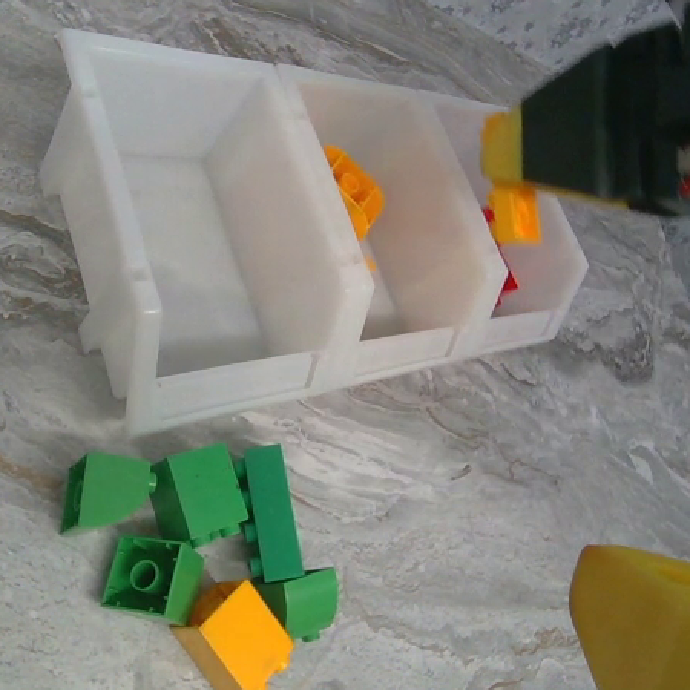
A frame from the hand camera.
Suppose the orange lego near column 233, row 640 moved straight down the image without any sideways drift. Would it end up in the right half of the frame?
no
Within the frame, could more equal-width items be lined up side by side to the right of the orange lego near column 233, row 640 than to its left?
yes
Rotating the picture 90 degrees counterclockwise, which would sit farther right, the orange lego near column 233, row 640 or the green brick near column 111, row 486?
the orange lego
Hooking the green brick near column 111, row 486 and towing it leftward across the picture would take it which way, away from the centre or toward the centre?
away from the centre
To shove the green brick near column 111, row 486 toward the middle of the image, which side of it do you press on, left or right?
left
